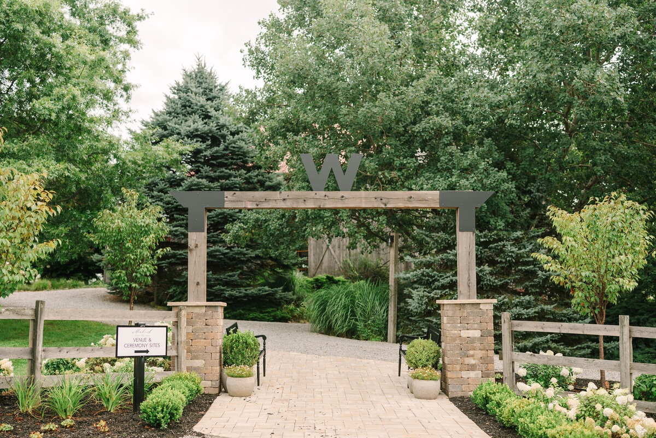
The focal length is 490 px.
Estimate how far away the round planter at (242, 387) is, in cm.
654.7
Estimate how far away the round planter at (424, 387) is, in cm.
653.1
